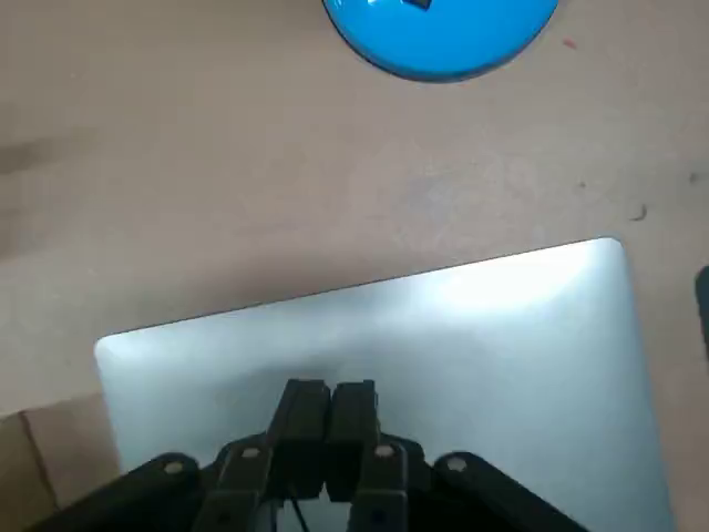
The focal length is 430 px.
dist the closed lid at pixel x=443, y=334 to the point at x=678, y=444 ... 14.9 centimeters
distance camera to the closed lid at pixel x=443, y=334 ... 24.2 centimeters
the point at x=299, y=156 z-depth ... 24.7 centimeters
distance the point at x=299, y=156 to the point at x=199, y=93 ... 7.0 centimeters
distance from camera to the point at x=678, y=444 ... 24.3 centimeters
